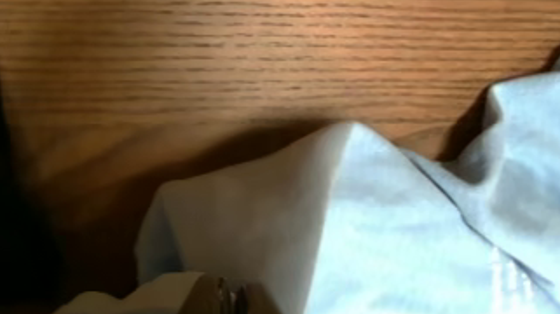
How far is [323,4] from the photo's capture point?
0.781 feet

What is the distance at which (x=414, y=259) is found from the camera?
0.240m

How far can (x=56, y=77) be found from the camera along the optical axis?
22.4 cm

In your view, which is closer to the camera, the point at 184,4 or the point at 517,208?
the point at 184,4

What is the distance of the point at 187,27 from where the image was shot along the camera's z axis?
230 mm

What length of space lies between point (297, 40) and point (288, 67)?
1.2 centimetres

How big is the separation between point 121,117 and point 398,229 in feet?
0.398

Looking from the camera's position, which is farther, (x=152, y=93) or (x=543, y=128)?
(x=543, y=128)

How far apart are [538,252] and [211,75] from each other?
155 millimetres

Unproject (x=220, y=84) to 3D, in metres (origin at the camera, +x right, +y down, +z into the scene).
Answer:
(-0.025, -0.031, 0.237)

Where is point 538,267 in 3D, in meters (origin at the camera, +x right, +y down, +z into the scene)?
(0.109, 0.046, 0.253)

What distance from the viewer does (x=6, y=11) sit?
8.48 inches

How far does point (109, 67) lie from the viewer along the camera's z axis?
0.745 feet

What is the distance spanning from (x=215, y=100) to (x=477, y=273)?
0.132 metres

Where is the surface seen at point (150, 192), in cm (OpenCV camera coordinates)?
(-5.5, 1.5, 24.1)

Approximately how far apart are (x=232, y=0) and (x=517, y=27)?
0.127 meters

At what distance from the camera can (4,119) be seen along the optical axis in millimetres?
219

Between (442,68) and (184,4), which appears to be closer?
(184,4)

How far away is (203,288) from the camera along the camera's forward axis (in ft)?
0.289

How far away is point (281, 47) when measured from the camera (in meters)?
0.239

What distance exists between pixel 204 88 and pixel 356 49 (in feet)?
0.221
